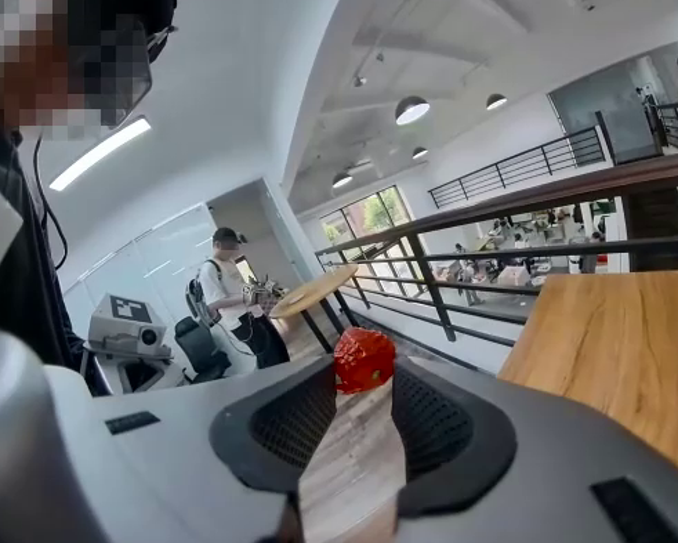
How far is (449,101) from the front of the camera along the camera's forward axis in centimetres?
366.5

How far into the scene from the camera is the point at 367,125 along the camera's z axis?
13.030 feet

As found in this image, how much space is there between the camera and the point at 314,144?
3.925m

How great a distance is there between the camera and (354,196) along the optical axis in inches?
215.87

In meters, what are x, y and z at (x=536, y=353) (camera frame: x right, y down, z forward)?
(0.363, 0.160, 0.279)

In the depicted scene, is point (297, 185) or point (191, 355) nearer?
point (191, 355)

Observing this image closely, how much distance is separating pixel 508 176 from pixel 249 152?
5.507 meters

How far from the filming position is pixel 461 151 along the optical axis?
182.60 inches

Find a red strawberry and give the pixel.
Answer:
(365, 359)

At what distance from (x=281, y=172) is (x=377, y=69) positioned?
227.6cm

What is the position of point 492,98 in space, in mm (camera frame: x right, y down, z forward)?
(2791, -3272, 2591)

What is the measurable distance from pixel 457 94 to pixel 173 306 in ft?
21.647

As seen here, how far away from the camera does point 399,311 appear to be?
1844 millimetres

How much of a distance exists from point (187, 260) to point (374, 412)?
2.487m

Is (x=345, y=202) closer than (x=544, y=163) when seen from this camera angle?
No

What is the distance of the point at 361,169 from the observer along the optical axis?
4.618m

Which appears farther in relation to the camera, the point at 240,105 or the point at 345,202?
the point at 345,202

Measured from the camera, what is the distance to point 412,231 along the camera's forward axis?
1.069m
